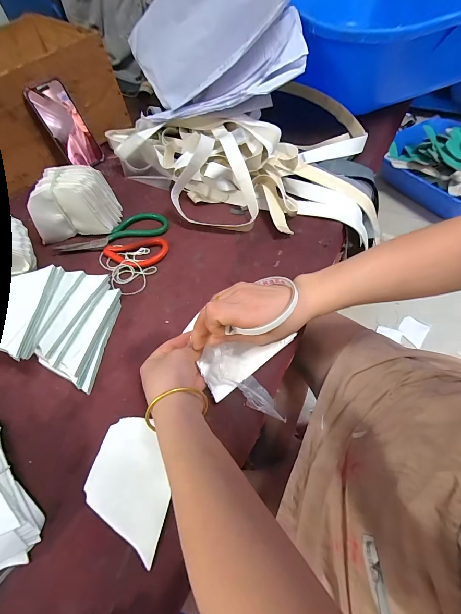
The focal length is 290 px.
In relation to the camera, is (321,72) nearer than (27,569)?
No

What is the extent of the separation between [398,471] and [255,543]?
7.21 inches

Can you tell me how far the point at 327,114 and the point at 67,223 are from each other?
0.56 m

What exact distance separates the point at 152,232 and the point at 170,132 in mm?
219

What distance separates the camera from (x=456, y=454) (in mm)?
254

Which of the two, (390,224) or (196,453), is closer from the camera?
(196,453)

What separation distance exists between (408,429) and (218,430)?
0.20 metres

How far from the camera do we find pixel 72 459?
31.8cm

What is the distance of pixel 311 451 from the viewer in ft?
1.33

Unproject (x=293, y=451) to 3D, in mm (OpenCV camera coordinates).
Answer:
(133, 305, 621)

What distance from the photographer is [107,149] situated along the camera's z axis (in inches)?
25.61

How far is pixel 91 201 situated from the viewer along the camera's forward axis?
17.97 inches

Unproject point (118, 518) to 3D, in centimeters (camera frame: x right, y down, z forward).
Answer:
(-10.9, 20.6, 28.6)

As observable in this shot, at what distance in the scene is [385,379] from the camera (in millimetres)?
396

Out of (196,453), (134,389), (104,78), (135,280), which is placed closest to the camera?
(196,453)

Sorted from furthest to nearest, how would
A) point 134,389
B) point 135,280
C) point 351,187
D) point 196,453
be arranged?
point 351,187
point 135,280
point 134,389
point 196,453

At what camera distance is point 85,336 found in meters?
0.37

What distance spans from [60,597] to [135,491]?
9.5 centimetres

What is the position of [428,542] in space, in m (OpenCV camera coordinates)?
(0.151, 0.179, 0.223)

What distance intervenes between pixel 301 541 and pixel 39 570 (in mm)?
263

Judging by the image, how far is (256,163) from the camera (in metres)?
0.48

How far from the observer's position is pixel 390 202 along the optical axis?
1.38 metres

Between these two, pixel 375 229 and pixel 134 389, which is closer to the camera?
pixel 134 389
